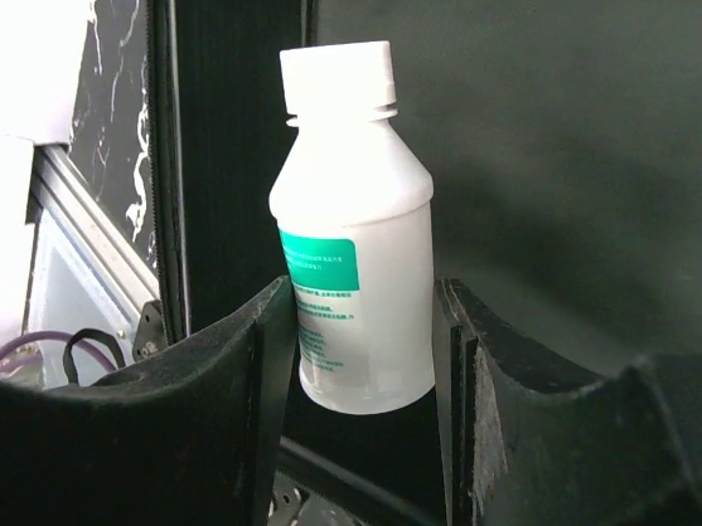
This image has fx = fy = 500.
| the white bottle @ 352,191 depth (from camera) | 118 mm |
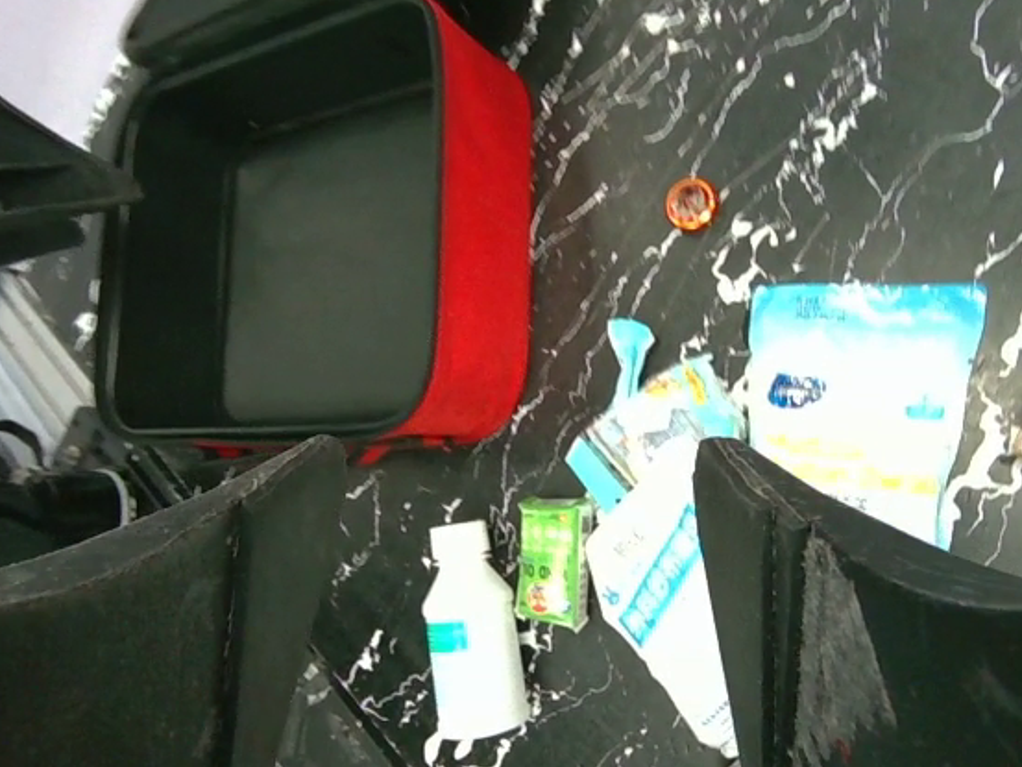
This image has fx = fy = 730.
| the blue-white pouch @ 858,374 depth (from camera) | 302 mm |
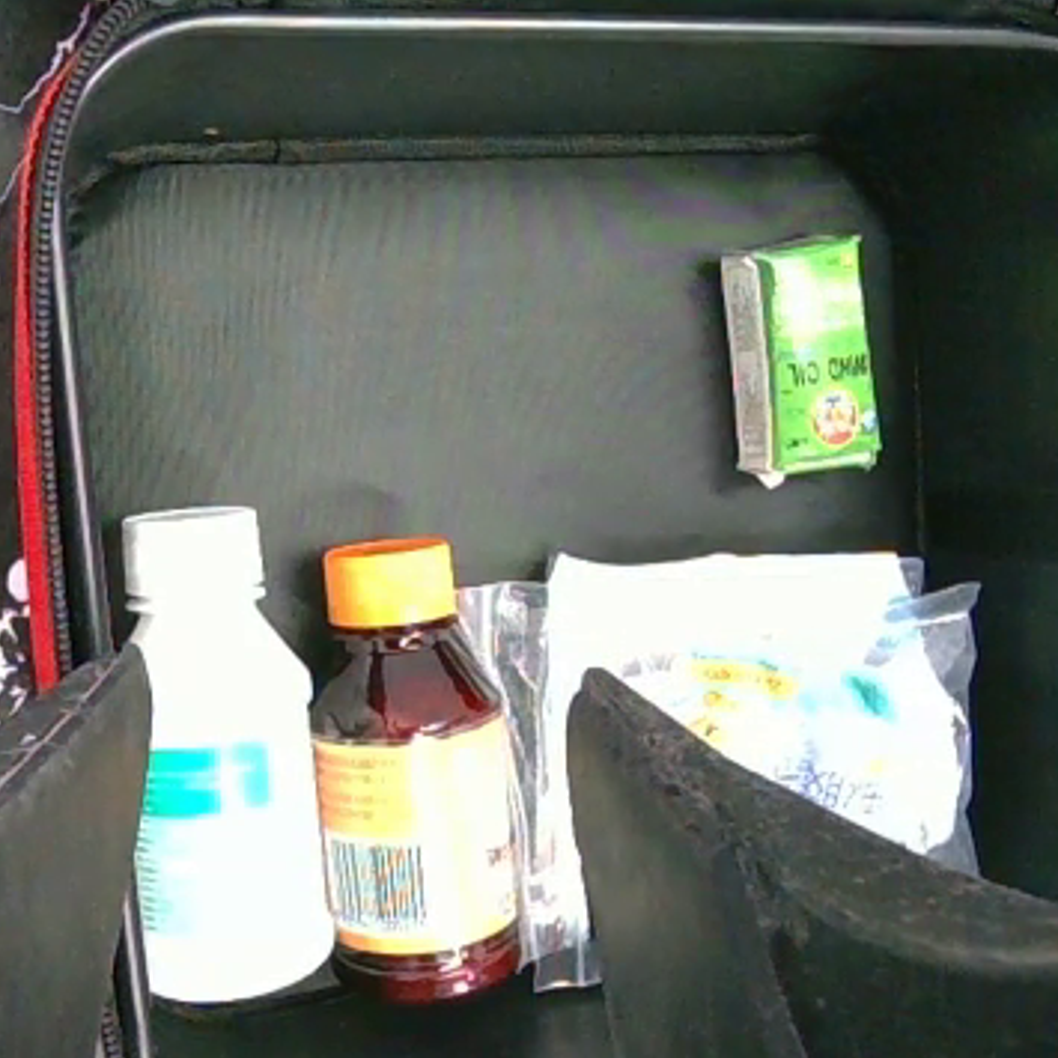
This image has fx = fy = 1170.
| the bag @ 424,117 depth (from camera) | 263 mm |
